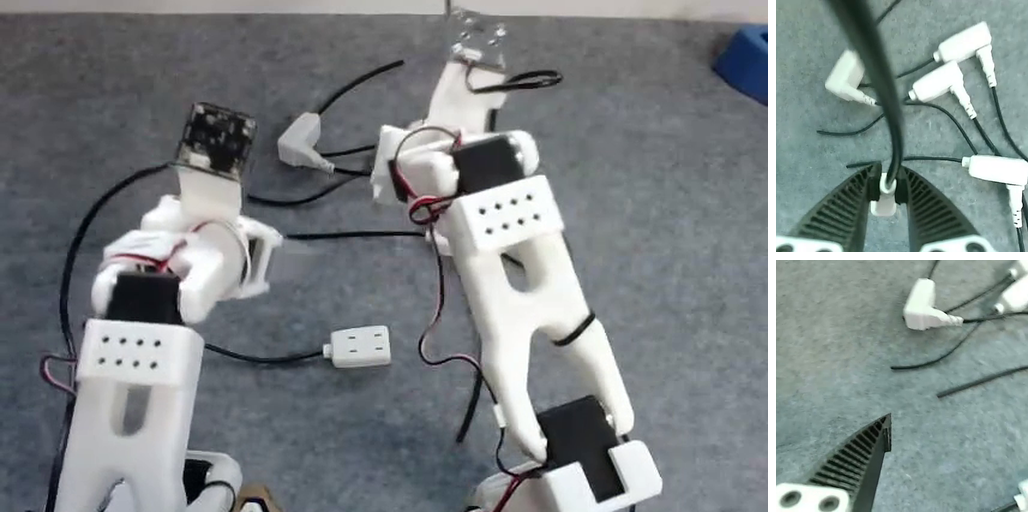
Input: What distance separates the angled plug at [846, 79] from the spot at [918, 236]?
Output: 204 mm
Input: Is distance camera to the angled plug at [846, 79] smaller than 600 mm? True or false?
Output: true
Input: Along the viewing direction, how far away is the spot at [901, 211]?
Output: 253 mm
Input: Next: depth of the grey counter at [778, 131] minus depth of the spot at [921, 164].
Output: 56 mm
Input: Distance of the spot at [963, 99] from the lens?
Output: 230 mm
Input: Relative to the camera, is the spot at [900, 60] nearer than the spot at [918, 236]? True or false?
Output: false
